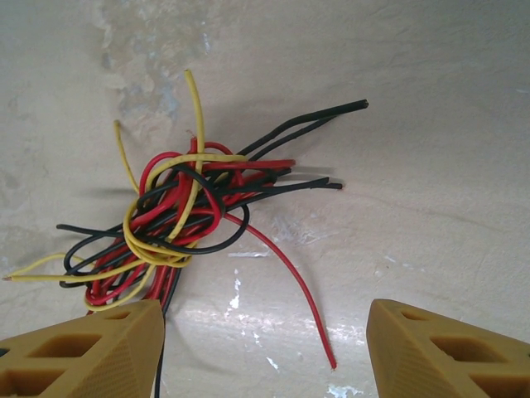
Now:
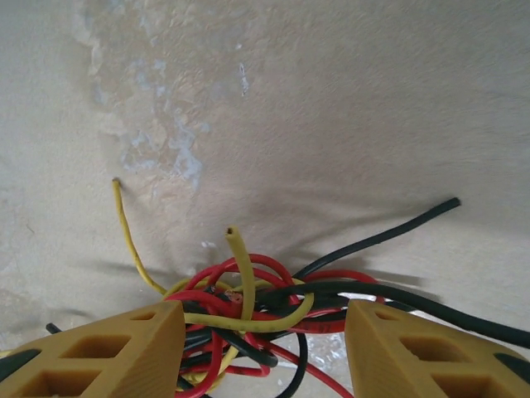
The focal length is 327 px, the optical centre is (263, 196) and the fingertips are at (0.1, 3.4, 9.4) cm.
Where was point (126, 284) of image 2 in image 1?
[118, 206]
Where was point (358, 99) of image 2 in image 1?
[278, 50]
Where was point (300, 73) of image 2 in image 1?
[241, 36]
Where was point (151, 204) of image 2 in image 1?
[141, 137]
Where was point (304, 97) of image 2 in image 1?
[245, 51]
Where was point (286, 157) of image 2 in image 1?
[235, 92]
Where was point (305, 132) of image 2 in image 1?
[246, 74]
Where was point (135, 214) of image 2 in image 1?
[129, 146]
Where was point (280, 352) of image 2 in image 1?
[230, 219]
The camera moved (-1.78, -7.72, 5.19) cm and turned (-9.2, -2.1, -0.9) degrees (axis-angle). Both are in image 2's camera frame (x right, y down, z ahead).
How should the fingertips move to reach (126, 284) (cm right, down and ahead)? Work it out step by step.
Same point in image 1: (118, 206)
Lens distortion: small
With the camera's turn undone = (118, 206) rotated by (9.2, 2.1, 0.9) degrees = (131, 151)
Parallax in y = 151 - 284 = -133 px
Pixels from centre = 151 - 196 = -45 px
Depth = (focal length * move down - pixels from centre * move ahead) / parallax = (327 * (-7.72) - (-45) * 5.19) / (-133) = (-2524.44 - (-233.55)) / (-133) = -2290.89 / (-133) = 17.2 cm
Right of the camera = (x - centre x) * depth / focal length = (126 - 263) * 17.2 / 327 = -7.2 cm
Down from the camera = (y - centre y) * depth / focal length = (284 - 196) * 17.2 / 327 = 4.6 cm
From the fingertips = (right, down, depth) - fingertips = (-7.2, 4.6, 17.2) - (0.1, 3.4, 9.4) = (-7.3, 1.2, 7.8) cm
Would closing now pinch that exact spot? no
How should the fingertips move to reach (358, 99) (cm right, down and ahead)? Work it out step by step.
Same point in image 1: (278, 50)
Lens distortion: small
With the camera's turn undone = (278, 50) rotated by (9.2, 2.1, 0.9) degrees = (295, -19)
Parallax in y = -19 - 99 = -118 px
Pixels from centre = -19 - 196 = -215 px
Depth = (focal length * move down - pixels from centre * move ahead) / parallax = (327 * (-7.72) - (-215) * 5.19) / (-118) = (-2524.44 - (-1115.85)) / (-118) = -1408.59 / (-118) = 11.9 cm
Right of the camera = (x - centre x) * depth / focal length = (358 - 263) * 11.9 / 327 = 3.5 cm
Down from the camera = (y - centre y) * depth / focal length = (99 - 196) * 11.9 / 327 = -3.5 cm
From the fingertips = (right, down, depth) - fingertips = (3.5, -3.5, 11.9) - (0.1, 3.4, 9.4) = (3.4, -6.9, 2.5) cm
Would closing now pinch that exact spot? no
